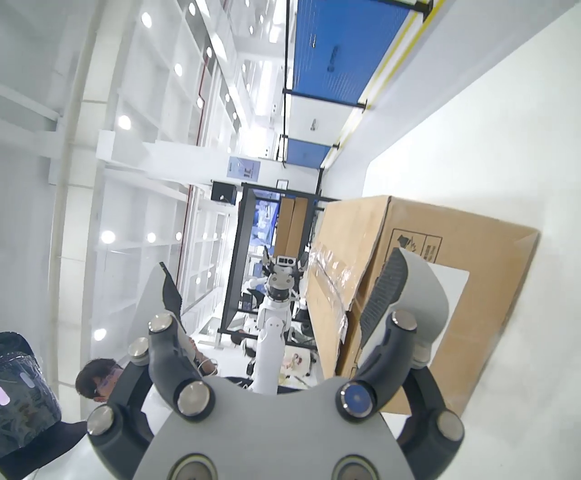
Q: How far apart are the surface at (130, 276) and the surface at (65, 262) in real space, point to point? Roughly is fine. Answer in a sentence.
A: The direct distance between the surface at (130, 276) and the surface at (65, 262) works out to 120cm.
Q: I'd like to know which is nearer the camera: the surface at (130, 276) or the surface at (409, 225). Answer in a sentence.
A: Out of the surface at (130, 276) and the surface at (409, 225), closest to the camera is the surface at (409, 225).
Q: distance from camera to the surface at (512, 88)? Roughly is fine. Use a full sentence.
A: The camera's distance to the surface at (512, 88) comes out to 24cm.
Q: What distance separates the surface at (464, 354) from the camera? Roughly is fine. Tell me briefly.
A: The surface at (464, 354) appears at a camera distance of 25cm.
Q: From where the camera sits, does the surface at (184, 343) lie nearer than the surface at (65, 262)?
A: Yes
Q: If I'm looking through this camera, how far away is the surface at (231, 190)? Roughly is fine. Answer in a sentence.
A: Seen from the camera, the surface at (231, 190) lies at a depth of 451cm.
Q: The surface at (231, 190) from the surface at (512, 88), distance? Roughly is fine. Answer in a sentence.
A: Taking depth into account, the surface at (231, 190) and the surface at (512, 88) are 458cm apart.
